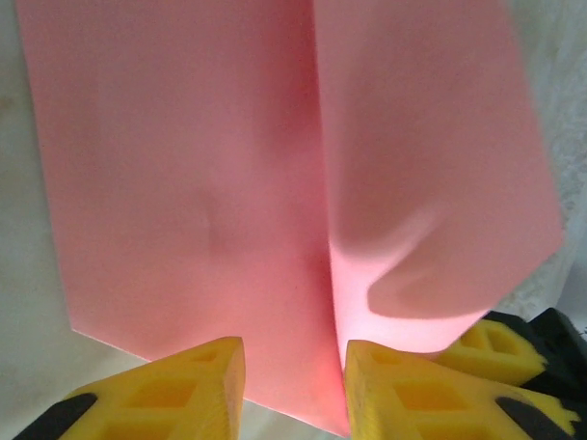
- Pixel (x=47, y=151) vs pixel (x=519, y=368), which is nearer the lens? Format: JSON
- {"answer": "pixel (x=47, y=151)"}
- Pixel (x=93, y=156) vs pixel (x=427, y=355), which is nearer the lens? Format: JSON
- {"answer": "pixel (x=93, y=156)"}
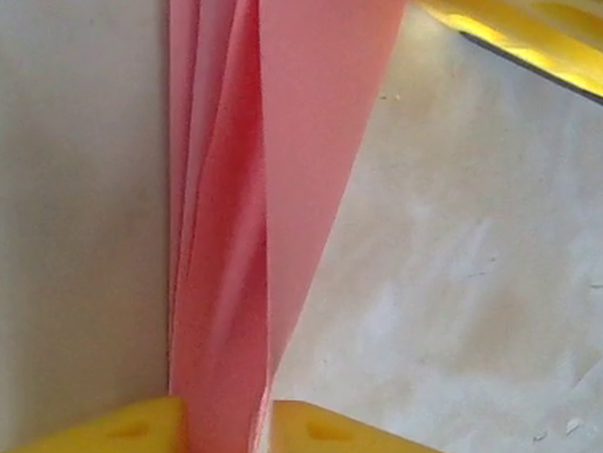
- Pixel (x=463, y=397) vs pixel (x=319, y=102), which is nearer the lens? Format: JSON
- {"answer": "pixel (x=319, y=102)"}
